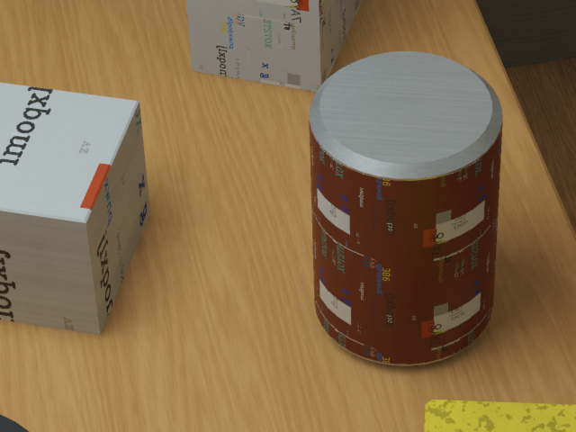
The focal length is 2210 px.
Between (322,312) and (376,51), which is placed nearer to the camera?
(322,312)

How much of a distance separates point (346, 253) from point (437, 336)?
0.055 metres

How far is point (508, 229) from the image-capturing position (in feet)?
3.117

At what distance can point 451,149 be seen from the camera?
82.4 cm

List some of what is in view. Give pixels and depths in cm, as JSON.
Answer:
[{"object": "can", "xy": [405, 206], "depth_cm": 82.8}]

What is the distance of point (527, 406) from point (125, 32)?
31.8 centimetres

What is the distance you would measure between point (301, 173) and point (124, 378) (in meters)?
0.141

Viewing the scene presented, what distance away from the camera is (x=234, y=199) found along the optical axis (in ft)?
3.180

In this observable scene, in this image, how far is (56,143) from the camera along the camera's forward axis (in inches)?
35.45

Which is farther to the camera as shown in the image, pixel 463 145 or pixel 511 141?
pixel 511 141

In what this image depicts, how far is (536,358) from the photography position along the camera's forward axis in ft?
2.936

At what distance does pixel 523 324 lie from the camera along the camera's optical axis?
0.909 m

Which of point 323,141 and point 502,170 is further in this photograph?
point 502,170

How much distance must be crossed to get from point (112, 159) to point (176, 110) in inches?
4.93

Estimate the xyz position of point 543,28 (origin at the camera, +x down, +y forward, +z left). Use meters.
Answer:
(-0.208, 2.451, -0.283)

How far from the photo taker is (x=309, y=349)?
90.2 centimetres

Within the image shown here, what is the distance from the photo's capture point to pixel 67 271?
88.9 cm

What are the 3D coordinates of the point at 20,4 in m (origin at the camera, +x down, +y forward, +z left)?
(-0.103, 1.075, 0.130)
